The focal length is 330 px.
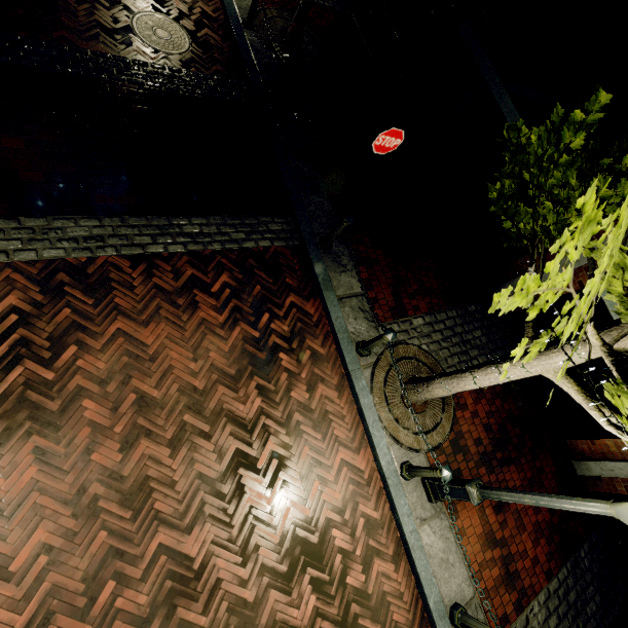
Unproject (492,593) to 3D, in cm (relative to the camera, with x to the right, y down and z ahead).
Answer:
(277, 434, 507)

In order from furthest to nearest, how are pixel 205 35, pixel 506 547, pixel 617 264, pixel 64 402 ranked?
pixel 205 35
pixel 506 547
pixel 64 402
pixel 617 264

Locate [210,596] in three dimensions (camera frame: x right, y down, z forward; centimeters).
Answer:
(-116, 316, 361)

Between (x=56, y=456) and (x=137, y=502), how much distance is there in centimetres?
98

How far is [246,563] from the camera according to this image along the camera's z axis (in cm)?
387

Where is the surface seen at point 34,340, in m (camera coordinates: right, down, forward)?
(-3.19, 0.31, 3.71)

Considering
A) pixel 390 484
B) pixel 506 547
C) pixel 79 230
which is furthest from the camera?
pixel 506 547

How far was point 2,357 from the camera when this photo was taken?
11.6 ft

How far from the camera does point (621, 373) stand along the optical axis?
2606 millimetres

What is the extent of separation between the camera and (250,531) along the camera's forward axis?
400 cm

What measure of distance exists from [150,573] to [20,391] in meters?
2.41

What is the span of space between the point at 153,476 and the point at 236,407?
1.22 meters

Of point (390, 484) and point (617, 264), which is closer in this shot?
point (617, 264)

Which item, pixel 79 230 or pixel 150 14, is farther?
pixel 150 14

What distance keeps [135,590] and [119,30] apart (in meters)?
8.35

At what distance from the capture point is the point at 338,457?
4840 millimetres

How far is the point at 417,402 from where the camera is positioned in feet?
18.3

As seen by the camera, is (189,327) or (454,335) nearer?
(189,327)

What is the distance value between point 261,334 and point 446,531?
417cm

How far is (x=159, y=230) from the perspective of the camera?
4823mm

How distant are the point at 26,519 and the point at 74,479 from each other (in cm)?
47

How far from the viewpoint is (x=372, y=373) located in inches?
215

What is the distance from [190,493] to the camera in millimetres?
3862
